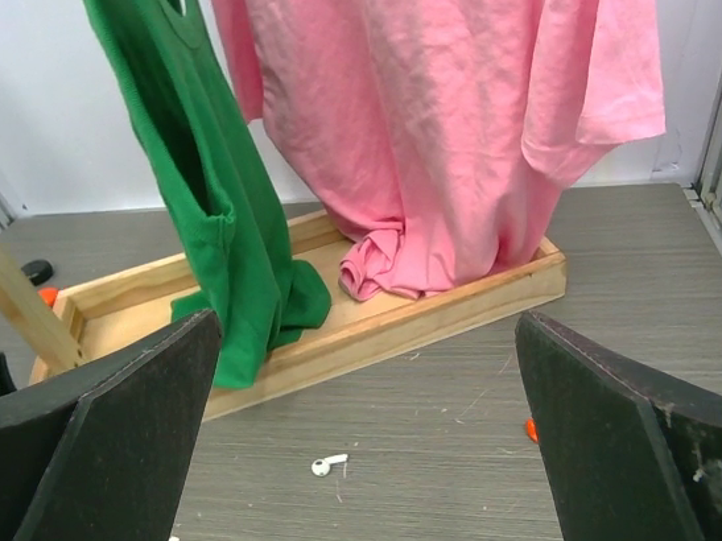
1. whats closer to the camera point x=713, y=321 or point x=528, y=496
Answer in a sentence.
Checking point x=713, y=321 against point x=528, y=496, the one with less depth is point x=528, y=496.
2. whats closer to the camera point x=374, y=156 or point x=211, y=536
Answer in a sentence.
Checking point x=374, y=156 against point x=211, y=536, the one with less depth is point x=211, y=536.
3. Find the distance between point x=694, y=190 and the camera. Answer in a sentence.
In camera coordinates, point x=694, y=190 has a depth of 26.7 inches.
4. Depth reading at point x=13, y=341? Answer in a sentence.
Seen from the camera, point x=13, y=341 lies at a depth of 26.6 inches.
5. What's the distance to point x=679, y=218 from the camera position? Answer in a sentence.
The distance from the camera to point x=679, y=218 is 24.4 inches.
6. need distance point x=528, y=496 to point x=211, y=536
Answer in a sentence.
Measured in 3D, the distance from point x=528, y=496 to point x=211, y=536 is 10.2 inches.
